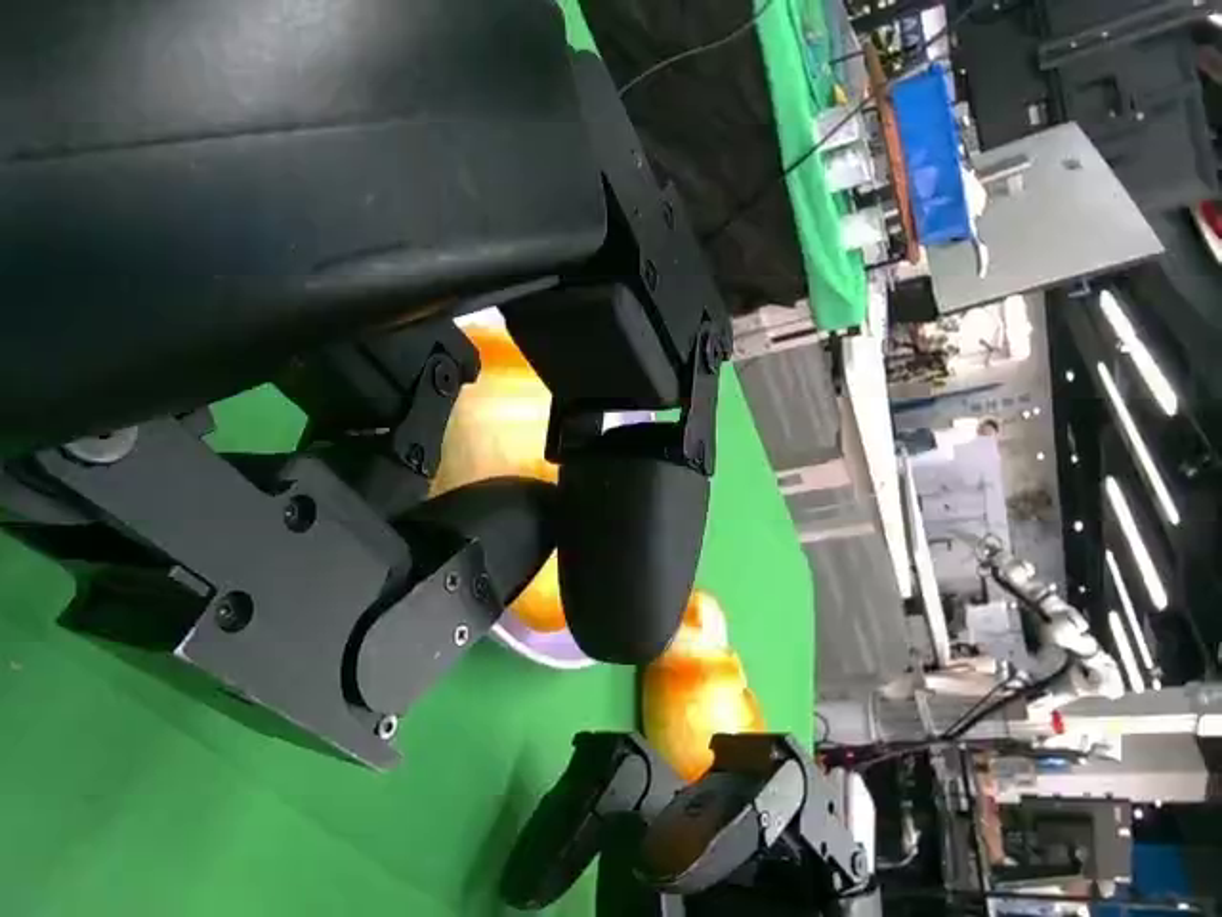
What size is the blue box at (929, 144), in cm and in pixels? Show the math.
Physical span ≈ 24.2 cm
Endpoints: (918, 72), (946, 243)
Span in pixels = sqrt((946 - 918)^2 + (243 - 72)^2) = 173 px
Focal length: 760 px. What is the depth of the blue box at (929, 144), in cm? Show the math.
Distance = focal length * physical span / span in pixels = 760 * 24.2 / 173 = 106.3 cm
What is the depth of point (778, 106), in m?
0.940
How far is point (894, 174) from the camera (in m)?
1.089
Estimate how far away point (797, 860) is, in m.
0.229
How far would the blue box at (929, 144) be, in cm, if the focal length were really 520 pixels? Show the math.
Distance = focal length * physical span / span in pixels = 520 * 24.2 / 173 = 72.7 cm
